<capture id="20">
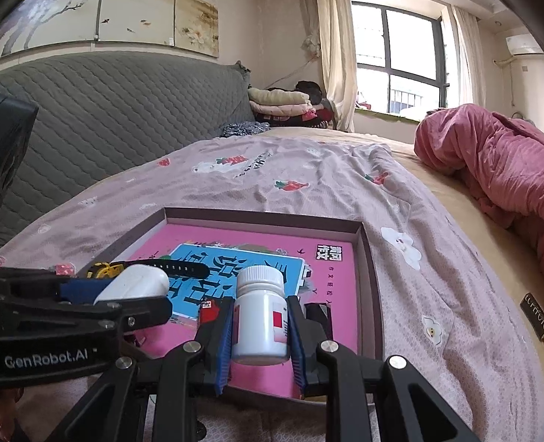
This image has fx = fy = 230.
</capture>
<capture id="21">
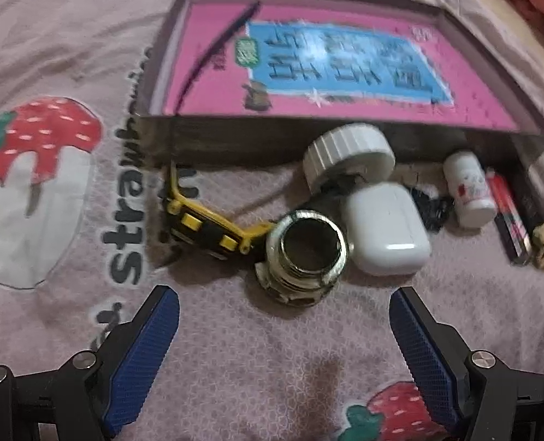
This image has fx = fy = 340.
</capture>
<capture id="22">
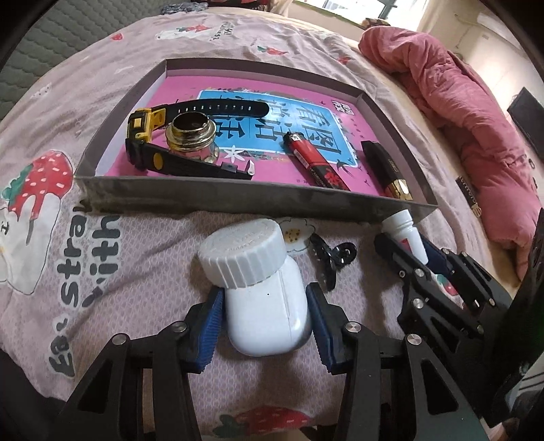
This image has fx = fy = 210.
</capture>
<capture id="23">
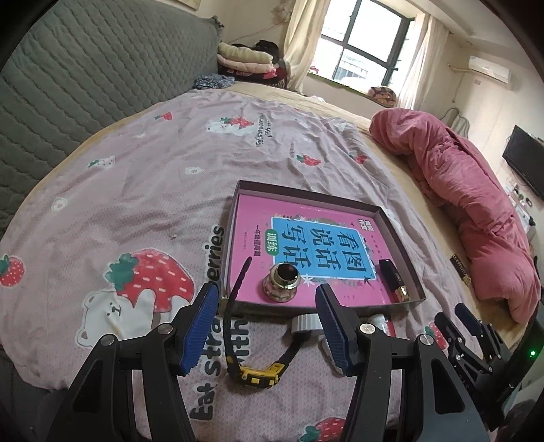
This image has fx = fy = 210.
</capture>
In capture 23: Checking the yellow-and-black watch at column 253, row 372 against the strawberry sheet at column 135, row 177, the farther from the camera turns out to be the strawberry sheet.
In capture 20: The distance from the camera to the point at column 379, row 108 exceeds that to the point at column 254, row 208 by 2460 millimetres.
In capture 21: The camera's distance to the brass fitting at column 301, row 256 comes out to 144 millimetres.
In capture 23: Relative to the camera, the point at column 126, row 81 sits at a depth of 466 millimetres.
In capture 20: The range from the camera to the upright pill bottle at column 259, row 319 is 92 millimetres.
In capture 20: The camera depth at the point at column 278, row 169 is 591 millimetres.
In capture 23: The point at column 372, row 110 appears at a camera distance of 2380 millimetres.
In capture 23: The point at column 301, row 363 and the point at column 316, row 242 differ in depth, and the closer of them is the point at column 301, row 363.
